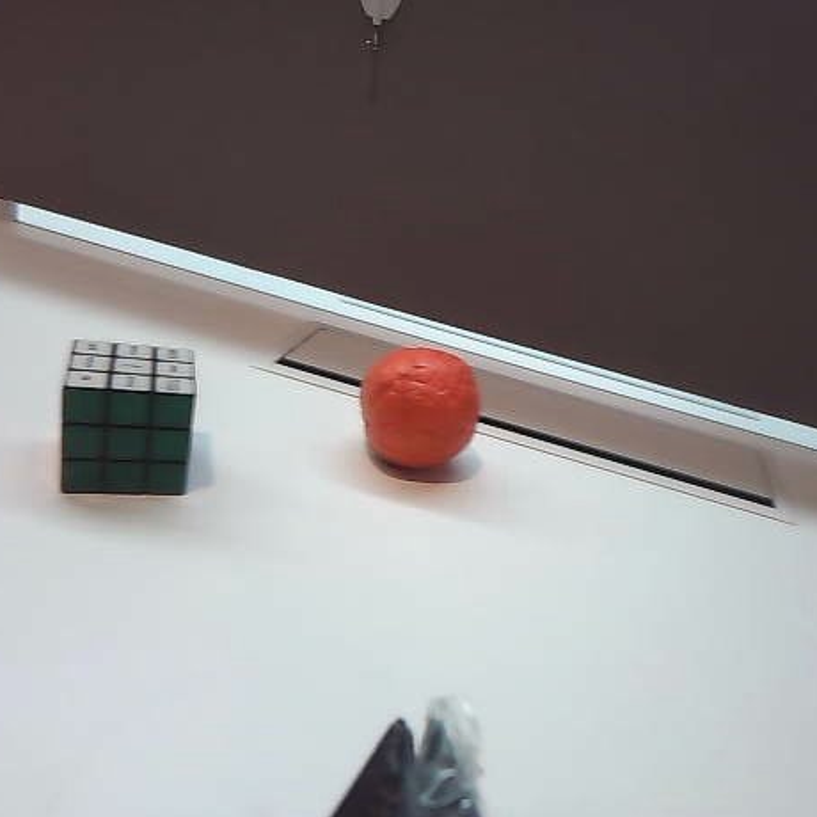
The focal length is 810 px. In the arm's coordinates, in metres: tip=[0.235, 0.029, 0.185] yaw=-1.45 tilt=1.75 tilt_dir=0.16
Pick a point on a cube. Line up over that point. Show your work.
Cube: pixel (128, 391)
Spot straight below the gripper: below the picture
Gap right in the picture ≈ -0.151 m
Gap up in the picture ≈ 0.278 m
Picture right, in the arm's axes = (cos(yaw), sin(yaw)) = (cos(-1.45), sin(-1.45)) = (0.121, -0.993)
Picture up, in the arm's axes = (-sin(yaw), cos(yaw)) = (0.993, 0.121)
Move = gap right * picture right + gap up * picture up = -0.151 * (0.121, -0.993) + 0.278 * (0.993, 0.121) = (0.258, 0.184) m
Target = tip + move = (0.235, 0.029) + (0.258, 0.184) = (0.493, 0.213) m
Distance to move = sqrt(0.258^2 + 0.184^2) = 0.317 m
Lined up before the move (within 0.02 m)? 0.317 >= 0.02, so no
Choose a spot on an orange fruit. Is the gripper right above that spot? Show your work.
Orange fruit: pixel (418, 391)
Spot straight below the gripper: below the picture
Gap right in the picture ≈ -0.022 m
Gap up in the picture ≈ 0.351 m
Picture right, in the arm's axes = (cos(yaw), sin(yaw)) = (cos(-1.45), sin(-1.45)) = (0.121, -0.993)
Picture up, in the arm's axes = (-sin(yaw), cos(yaw)) = (0.993, 0.121)
Move = gap right * picture right + gap up * picture up = -0.022 * (0.121, -0.993) + 0.351 * (0.993, 0.121) = (0.346, 0.064) m
Target = tip + move = (0.235, 0.029) + (0.346, 0.064) = (0.581, 0.093) m
Distance to move = sqrt(0.346^2 + 0.064^2) = 0.352 m
Lined up (within 0.02 m)? 0.352 >= 0.02, so no
